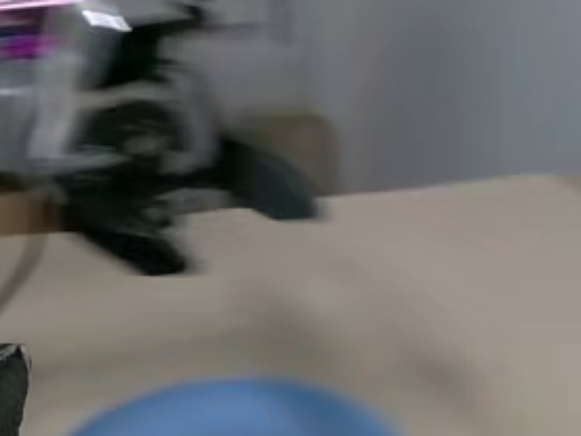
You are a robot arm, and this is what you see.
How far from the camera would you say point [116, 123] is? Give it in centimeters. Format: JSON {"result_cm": 38.4}
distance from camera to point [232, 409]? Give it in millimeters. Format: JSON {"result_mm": 463}
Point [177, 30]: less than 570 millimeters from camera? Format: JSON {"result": true}
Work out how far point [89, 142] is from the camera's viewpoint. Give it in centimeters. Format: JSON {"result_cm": 38.5}
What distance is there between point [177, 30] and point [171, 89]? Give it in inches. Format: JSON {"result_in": 1.0}
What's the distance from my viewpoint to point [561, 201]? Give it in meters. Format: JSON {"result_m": 0.827}
